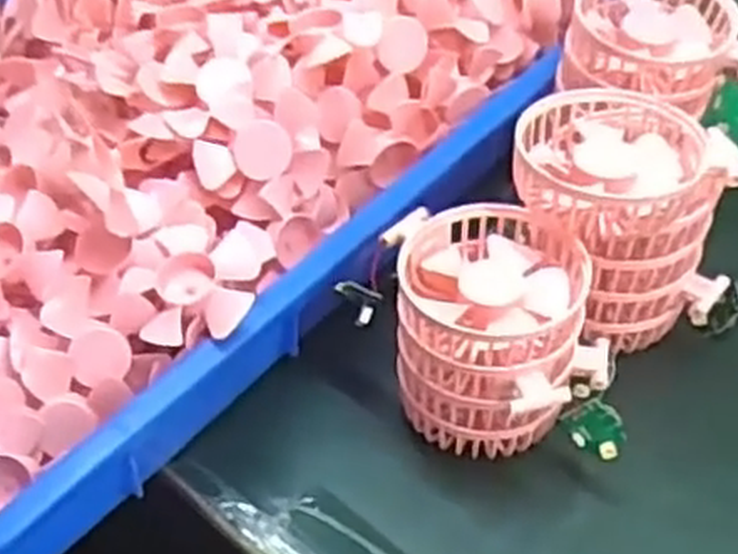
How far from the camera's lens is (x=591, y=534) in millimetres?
497

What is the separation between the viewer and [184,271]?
0.51 m

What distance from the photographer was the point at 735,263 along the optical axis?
0.63 m

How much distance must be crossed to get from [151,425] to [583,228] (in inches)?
9.01

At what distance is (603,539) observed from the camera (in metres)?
0.49

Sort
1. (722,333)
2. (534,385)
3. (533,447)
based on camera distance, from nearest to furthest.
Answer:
(534,385) → (533,447) → (722,333)

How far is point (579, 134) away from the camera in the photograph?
1.751 feet

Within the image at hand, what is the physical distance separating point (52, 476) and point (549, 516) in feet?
0.82

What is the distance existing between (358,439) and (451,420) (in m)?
0.06

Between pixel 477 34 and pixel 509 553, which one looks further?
pixel 477 34

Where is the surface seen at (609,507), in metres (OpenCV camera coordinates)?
(0.123, 0.119, 0.507)

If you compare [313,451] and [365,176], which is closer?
[313,451]

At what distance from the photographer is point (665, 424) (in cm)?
54.2

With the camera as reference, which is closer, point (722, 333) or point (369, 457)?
point (369, 457)

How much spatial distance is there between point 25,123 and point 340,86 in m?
0.19

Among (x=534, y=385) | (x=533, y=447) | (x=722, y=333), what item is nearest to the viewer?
(x=534, y=385)

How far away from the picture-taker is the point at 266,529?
1.624 ft

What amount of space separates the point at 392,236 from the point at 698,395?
0.643ft

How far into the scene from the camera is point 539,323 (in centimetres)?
46.7

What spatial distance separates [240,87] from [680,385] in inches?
11.61

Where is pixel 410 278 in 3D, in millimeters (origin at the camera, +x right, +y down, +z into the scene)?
(20, 2, 503)

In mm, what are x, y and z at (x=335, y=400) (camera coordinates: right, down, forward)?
(-19, 71, 556)

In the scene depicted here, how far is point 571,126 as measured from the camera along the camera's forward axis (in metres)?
0.54
